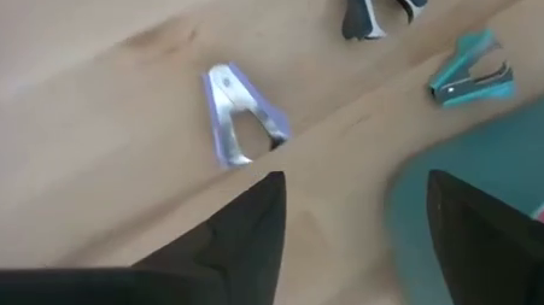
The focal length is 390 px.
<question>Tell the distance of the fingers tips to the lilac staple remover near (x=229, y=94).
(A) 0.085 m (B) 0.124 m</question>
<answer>B</answer>
